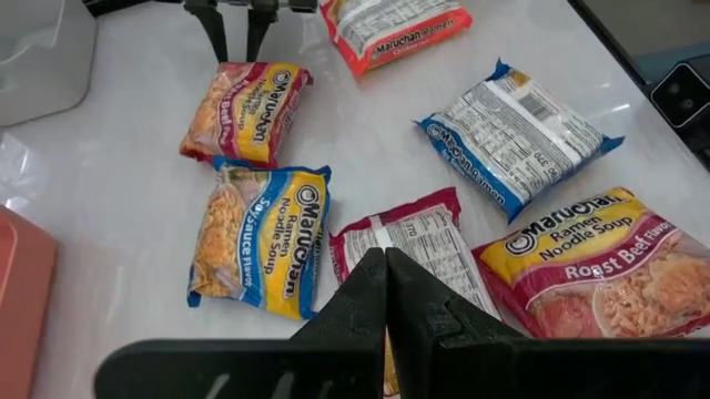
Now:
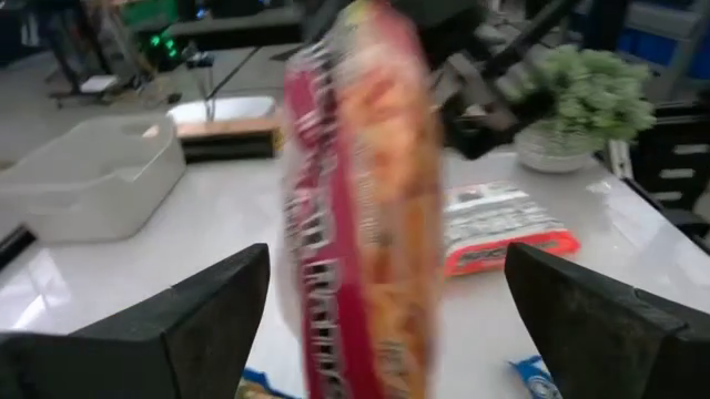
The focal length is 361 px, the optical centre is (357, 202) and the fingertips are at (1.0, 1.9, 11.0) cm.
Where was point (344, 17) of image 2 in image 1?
out of view
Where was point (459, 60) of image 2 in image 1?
out of view
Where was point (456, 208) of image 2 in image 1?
[367, 6]
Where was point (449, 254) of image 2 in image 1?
[365, 49]
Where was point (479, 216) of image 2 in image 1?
[388, 10]
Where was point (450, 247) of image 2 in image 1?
[365, 43]
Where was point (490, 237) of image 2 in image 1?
[397, 27]
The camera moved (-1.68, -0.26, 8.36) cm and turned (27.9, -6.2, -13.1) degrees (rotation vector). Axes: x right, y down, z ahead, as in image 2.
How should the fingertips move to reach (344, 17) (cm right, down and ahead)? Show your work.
In image 1: out of view, so can't triangulate
Depth by eye ≈ 10.1 cm
Right of the camera = (x - centre x) × depth / focal length = (344 - 357) × 10.1 / 361 = -0.4 cm
Down from the camera = (y - centre y) × depth / focal length = (17 - 202) × 10.1 / 361 = -5.2 cm
Offset = (right, down, depth) - fingertips = (-0.4, -5.2, 10.1) - (1.0, 1.9, 11.0) = (-1.4, -7.1, -0.9) cm
Is that point where the fingertips would close? no
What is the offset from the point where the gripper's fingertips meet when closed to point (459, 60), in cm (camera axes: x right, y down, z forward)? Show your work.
In image 1: out of view, so can't triangulate
Depth by eye ≈ 17.5 cm
Right of the camera = (x - centre x) × depth / focal length = (459 - 357) × 17.5 / 361 = 4.9 cm
Down from the camera = (y - centre y) × depth / focal length = (60 - 202) × 17.5 / 361 = -6.9 cm
Offset = (right, down, depth) - fingertips = (4.9, -6.9, 17.5) - (1.0, 1.9, 11.0) = (3.9, -8.8, 6.5) cm
Is that point where the fingertips would close? no
